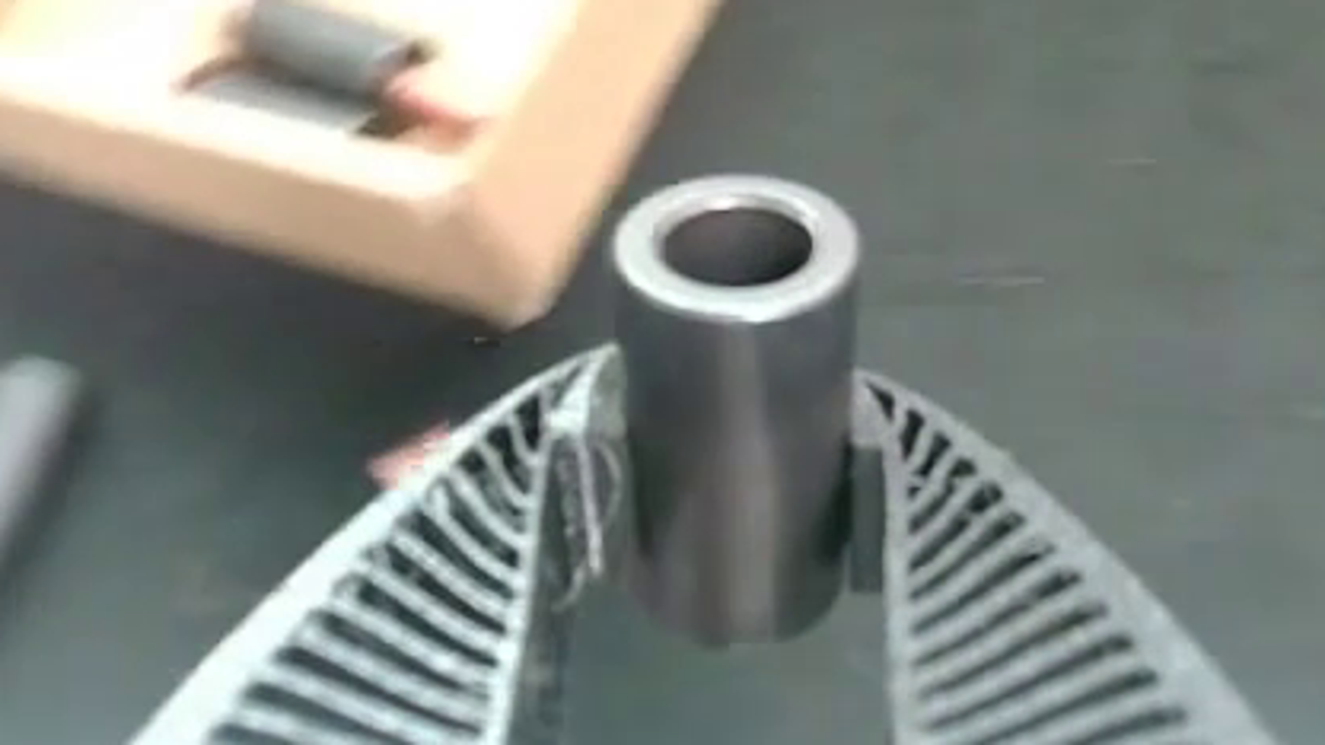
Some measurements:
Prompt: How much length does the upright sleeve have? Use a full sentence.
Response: In the real world, the longest dimension of the upright sleeve is about 42 mm.

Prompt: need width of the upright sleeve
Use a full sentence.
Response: To fit around the upright sleeve, the fingers should spread 19 mm.

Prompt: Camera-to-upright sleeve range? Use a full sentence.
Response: Along the camera's viewing axis, the upright sleeve is 109 mm out.

